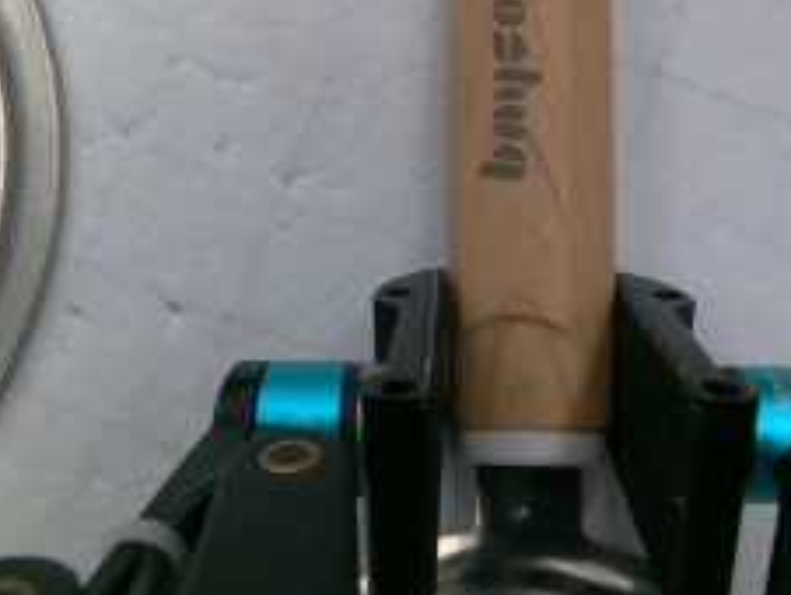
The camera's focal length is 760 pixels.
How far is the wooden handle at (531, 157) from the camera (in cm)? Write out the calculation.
True span: about 1.9 cm
Endpoints: (449, 157), (610, 157)
Apparent span = 610 - 449 = 161 px
Depth = focal length * true span / apparent span = 760 * 1.9 / 161 = 9.0 cm
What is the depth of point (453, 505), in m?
0.092
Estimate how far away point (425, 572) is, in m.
0.073
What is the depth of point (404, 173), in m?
0.115
